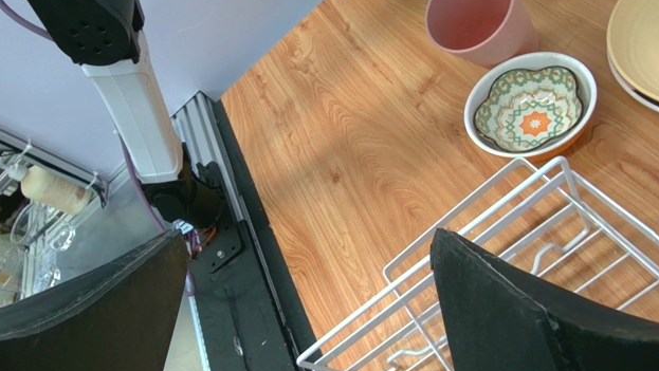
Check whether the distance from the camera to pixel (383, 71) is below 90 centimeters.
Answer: Yes
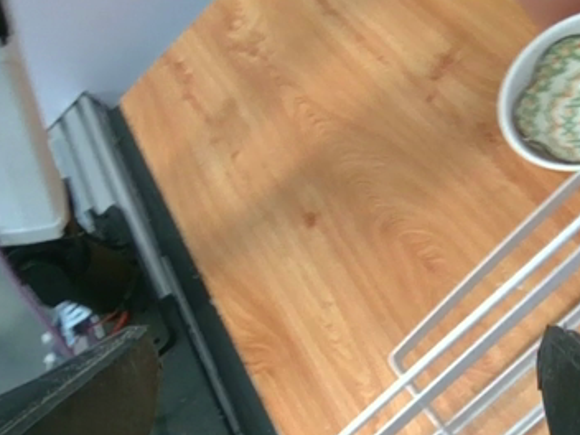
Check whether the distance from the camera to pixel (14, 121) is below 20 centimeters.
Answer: No
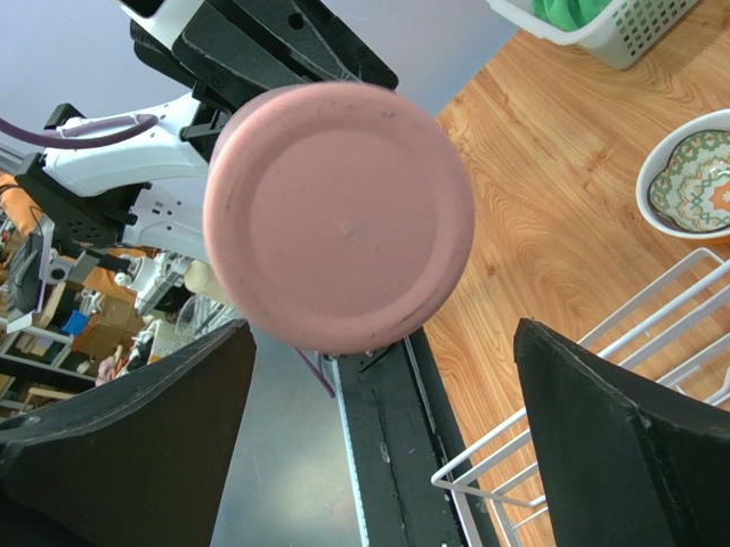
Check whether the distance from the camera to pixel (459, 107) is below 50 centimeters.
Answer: No
